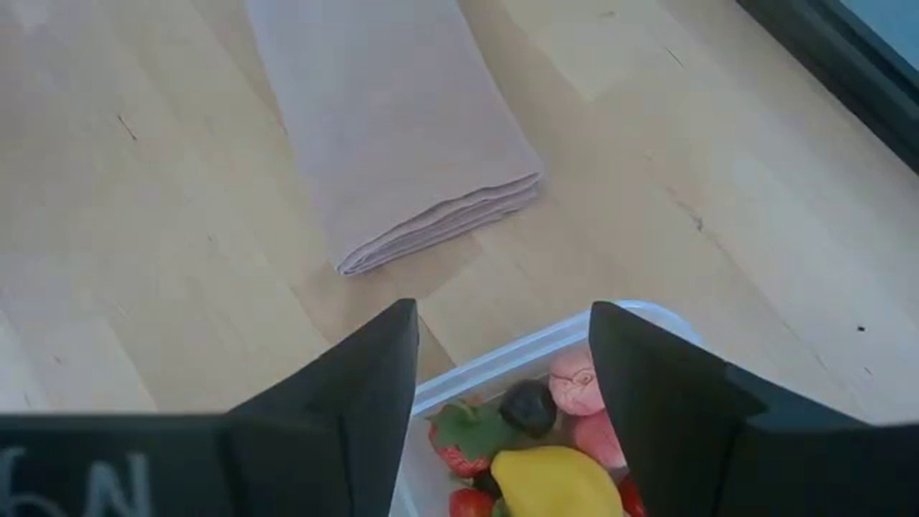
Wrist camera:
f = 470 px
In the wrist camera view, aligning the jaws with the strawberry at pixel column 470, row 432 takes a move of 0.007 m to the left and 0.084 m down.
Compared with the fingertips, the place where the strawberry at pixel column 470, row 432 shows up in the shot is lower.
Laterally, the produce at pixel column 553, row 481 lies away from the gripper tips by 0.026 m to the right.
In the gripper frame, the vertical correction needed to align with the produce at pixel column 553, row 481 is 0.092 m down.
